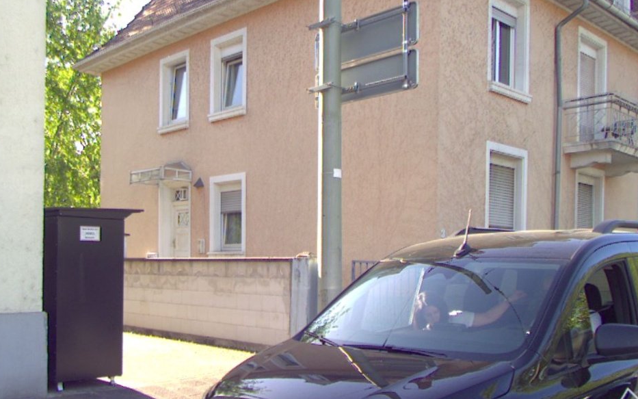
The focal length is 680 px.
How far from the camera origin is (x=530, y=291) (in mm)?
5046

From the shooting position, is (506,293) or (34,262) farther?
(34,262)

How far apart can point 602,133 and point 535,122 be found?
178 cm

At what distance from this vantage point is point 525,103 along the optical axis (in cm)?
1520

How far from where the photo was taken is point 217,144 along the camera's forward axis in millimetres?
16717

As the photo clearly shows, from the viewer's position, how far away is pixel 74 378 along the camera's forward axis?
24.4 feet

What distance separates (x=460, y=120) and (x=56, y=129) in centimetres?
2105

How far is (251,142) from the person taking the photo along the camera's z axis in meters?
15.9

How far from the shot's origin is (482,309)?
5141 millimetres

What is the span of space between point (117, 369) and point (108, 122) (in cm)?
1335

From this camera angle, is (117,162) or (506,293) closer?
(506,293)

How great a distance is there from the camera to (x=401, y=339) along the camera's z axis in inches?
147

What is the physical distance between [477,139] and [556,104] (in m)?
3.48

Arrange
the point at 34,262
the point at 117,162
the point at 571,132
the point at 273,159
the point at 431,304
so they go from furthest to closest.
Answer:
the point at 117,162 > the point at 571,132 > the point at 273,159 > the point at 34,262 > the point at 431,304

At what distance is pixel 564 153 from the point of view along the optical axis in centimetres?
1659

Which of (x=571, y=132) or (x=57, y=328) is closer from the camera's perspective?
(x=57, y=328)

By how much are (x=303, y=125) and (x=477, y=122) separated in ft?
11.5

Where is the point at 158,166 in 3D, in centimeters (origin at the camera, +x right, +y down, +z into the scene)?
(-403, -81, 1685)

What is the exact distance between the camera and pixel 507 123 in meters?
14.6

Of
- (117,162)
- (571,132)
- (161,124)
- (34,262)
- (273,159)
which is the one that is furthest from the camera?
(117,162)

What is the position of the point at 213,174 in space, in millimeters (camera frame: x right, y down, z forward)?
(-2657, -610, 16792)

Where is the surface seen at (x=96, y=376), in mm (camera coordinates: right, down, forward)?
(-2665, 2036, 7755)

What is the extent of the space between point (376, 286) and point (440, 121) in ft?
27.5
